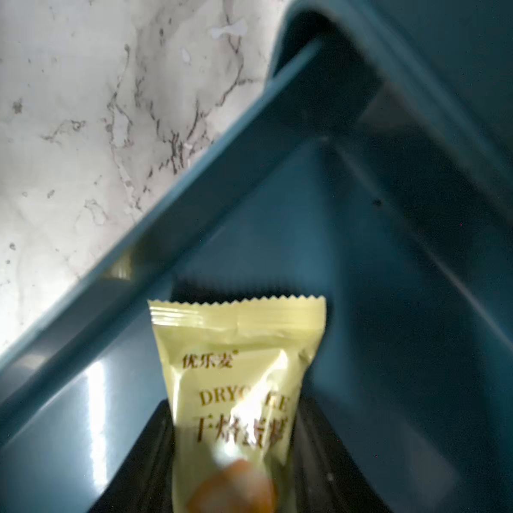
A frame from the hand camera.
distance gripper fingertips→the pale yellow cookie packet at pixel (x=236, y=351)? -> 27 millimeters, roughly.
